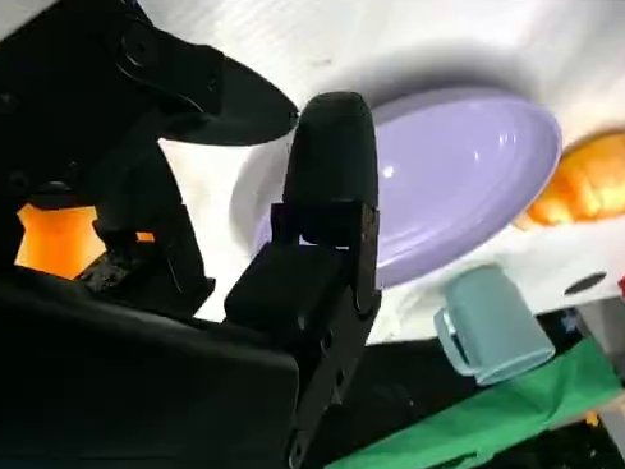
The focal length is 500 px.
Input: Give me the direct distance from the spot at pixel column 575, row 26 to the plate located at column 463, row 184. [cm] Tell me briefly.
Output: ~11.4 centimeters
Input: What distance separates the plate located at column 463, row 184 from the camera in cm? Tell me briefly.
Output: About 33.3 centimeters.
Input: Determine whether the spot at pixel column 317, row 83 or the spot at pixel column 440, row 378 is closer to the camera. Tell me briefly.
Output: The closer one is the spot at pixel column 317, row 83.
Input: Please tell me the depth of the spot at pixel column 548, row 134 as seen from the camera. [cm] Tell me briefly.
Output: It's 28.1 centimeters away.
